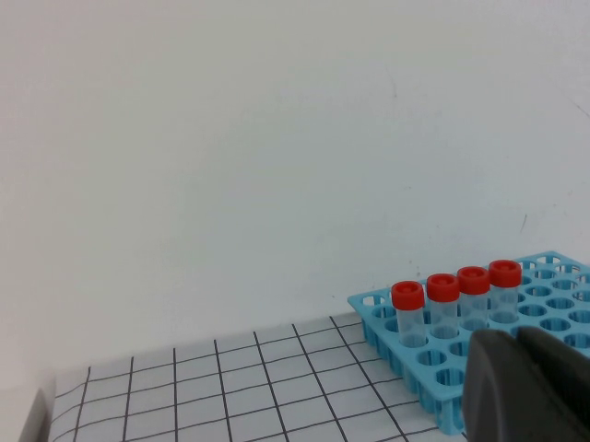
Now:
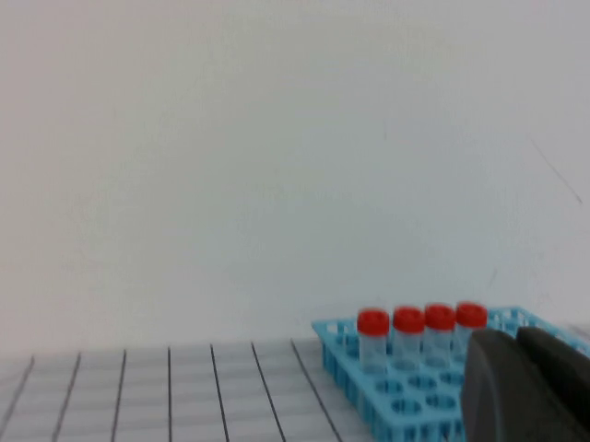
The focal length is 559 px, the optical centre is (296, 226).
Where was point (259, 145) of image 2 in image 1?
[271, 132]
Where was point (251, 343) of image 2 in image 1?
[292, 324]
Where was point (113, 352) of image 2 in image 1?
[163, 350]
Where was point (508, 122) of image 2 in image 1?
[521, 67]
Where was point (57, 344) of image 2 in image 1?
[110, 350]
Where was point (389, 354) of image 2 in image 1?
[427, 322]
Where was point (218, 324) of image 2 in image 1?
[257, 310]
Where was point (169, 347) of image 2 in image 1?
[215, 340]
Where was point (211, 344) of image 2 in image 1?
[254, 331]
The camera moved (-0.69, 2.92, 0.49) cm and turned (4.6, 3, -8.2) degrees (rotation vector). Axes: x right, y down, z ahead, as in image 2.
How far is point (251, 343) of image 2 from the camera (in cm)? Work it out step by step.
In image 1: (292, 324)
Lens distortion: small
With the camera's turn undone = (292, 324) rotated by (-4.6, -3, 8.2) degrees = (245, 367)
Disparity in y = 367 − 343 = 24 px
Pixels from centre = 367 − 226 = 141 px
Depth = (focal length × move down − pixels from centre × move ahead) / disparity = (559 × 2.92 − 141 × 0.49) / 24 = (1632.28 − 69.09) / 24 = 1563.19 / 24 = 65.1 cm
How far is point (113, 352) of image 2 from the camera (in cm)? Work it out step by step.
In image 1: (163, 350)
Lens distortion: small
With the camera's turn undone = (163, 350) rotated by (-4.6, -3, 8.2) degrees = (108, 377)
Disparity in y = 377 − 352 = 25 px
Pixels from centre = 377 − 226 = 151 px
Depth = (focal length × move down − pixels from centre × move ahead) / disparity = (559 × 2.92 − 151 × 0.49) / 25 = (1632.28 − 73.99) / 25 = 1558.29 / 25 = 62.3 cm
